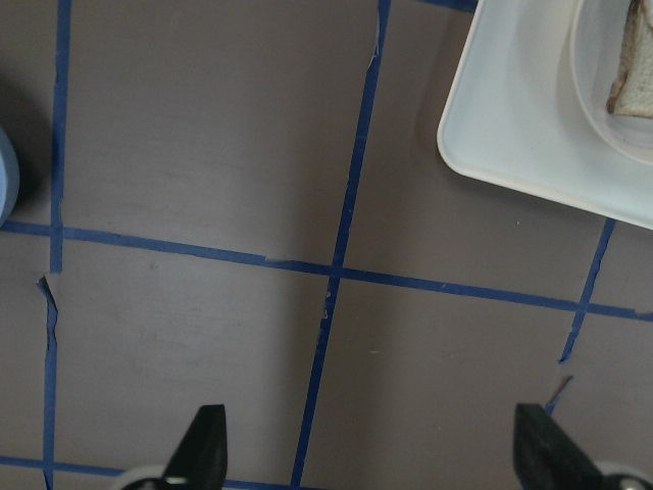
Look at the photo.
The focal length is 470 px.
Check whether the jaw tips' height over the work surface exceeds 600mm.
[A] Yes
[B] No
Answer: [B] No
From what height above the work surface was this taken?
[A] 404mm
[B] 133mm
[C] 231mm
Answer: [A] 404mm
